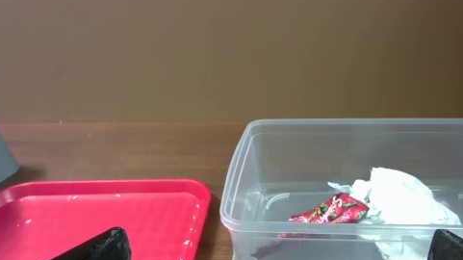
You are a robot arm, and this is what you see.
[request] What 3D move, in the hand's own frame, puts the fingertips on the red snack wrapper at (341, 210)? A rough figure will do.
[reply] 7 cm right; 16 cm down; 21 cm forward
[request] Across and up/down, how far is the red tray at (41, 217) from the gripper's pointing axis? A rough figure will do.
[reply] 30 cm left; 19 cm down
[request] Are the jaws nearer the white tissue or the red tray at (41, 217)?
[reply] the white tissue
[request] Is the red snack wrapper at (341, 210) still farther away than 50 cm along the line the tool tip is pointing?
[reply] no
